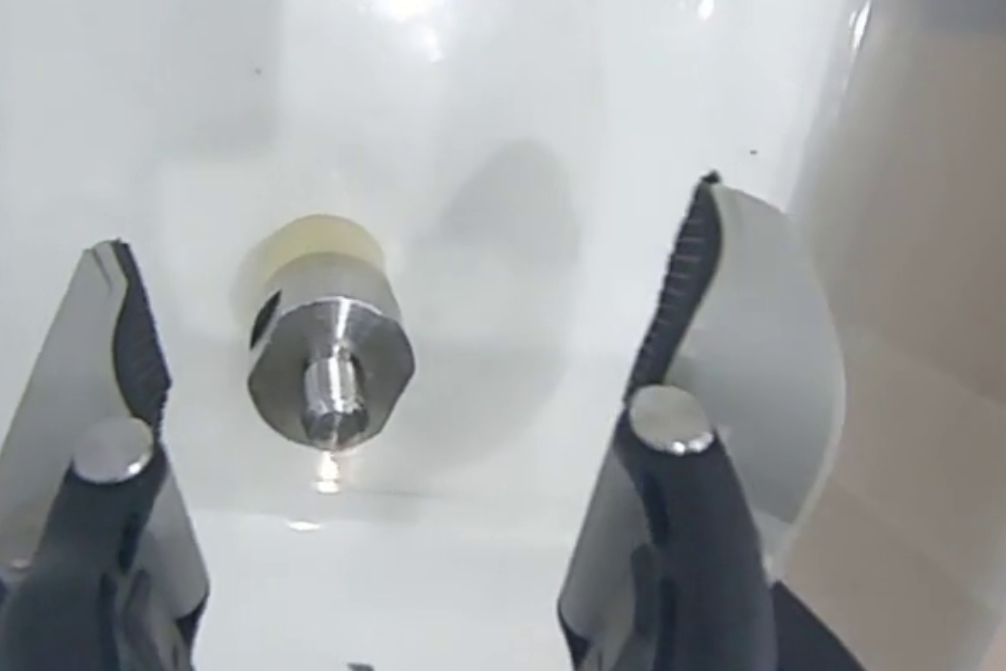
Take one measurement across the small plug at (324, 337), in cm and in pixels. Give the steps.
True span ≈ 2.3 cm
Endpoints: (250, 362), (400, 312)
Apparent span = √((400 − 250)² + (362 − 312)²) = 158 px
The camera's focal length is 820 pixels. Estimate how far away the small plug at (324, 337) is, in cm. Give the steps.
Depth = focal length × true span ÷ apparent span = 820 × 2.3 ÷ 158 = 11.9 cm
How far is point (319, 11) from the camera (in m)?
0.150
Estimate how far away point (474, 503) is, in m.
0.187
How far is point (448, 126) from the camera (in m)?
0.160
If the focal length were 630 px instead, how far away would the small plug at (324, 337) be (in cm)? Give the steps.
Depth = focal length × true span ÷ apparent span = 630 × 2.3 ÷ 158 = 9.2 cm
